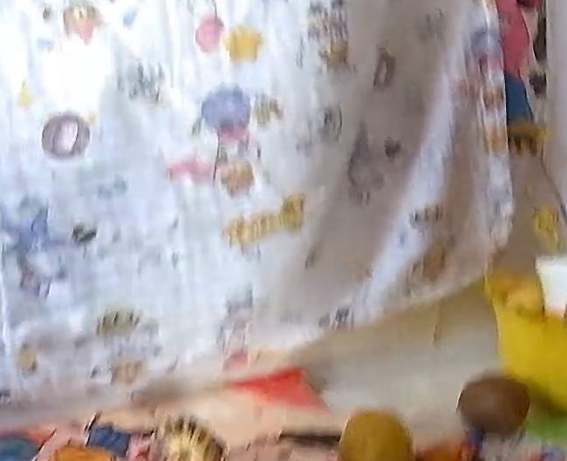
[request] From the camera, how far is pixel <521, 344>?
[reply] About 22.1 inches.
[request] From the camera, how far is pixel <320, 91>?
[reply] About 20.8 inches.
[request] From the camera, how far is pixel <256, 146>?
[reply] About 20.2 inches.
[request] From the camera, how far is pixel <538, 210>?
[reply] About 25.4 inches.
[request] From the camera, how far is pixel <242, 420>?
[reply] About 21.5 inches.
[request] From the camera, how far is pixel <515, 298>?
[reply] About 24.3 inches.
